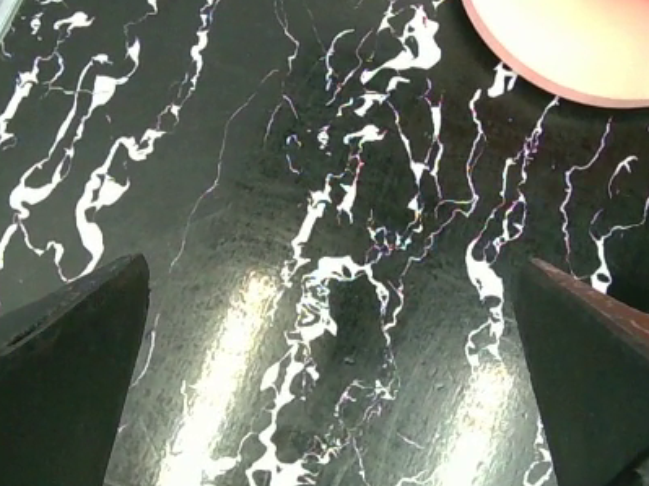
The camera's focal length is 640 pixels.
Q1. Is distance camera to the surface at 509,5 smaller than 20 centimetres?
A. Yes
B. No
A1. B. No

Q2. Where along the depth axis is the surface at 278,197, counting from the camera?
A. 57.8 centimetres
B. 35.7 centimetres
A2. B. 35.7 centimetres

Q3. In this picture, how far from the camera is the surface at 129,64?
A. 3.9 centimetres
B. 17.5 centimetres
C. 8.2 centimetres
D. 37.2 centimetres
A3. D. 37.2 centimetres

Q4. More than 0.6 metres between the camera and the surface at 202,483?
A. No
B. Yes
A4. A. No

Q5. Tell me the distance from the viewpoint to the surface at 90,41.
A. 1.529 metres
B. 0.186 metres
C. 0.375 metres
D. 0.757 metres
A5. C. 0.375 metres

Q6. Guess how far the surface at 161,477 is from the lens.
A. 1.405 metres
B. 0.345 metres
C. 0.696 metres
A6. B. 0.345 metres

